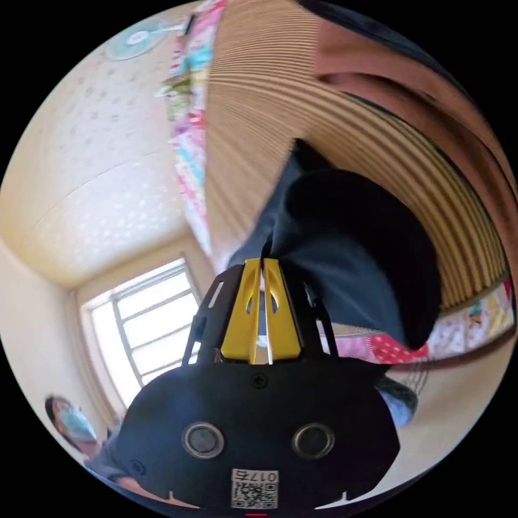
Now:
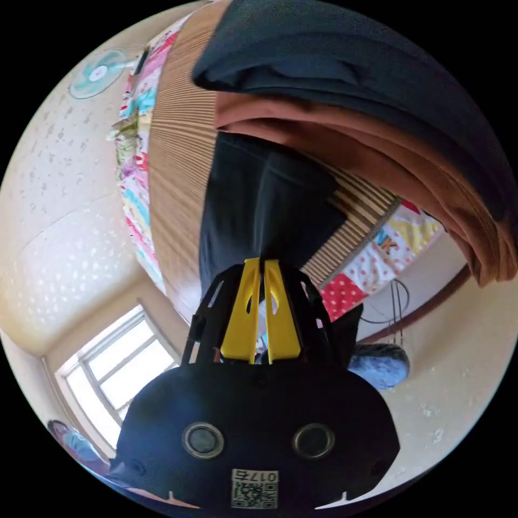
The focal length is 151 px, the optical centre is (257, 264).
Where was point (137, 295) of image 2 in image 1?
[181, 249]
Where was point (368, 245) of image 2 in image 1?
[461, 311]
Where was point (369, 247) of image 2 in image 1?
[460, 314]
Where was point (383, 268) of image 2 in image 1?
[458, 340]
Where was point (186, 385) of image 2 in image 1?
on the gripper
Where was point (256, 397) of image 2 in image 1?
on the gripper
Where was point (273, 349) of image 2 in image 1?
on the gripper
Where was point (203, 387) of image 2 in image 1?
on the gripper
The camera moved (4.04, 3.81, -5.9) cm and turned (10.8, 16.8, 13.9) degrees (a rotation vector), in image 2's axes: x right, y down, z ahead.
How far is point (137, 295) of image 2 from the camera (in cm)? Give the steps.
Match in image 1: (181, 249)
Lens distortion: too large to triangulate
Estimated depth ≈ 140.8 cm
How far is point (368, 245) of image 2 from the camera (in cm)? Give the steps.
Match in image 1: (461, 311)
Lens distortion: too large to triangulate
Estimated depth ≈ 16.2 cm
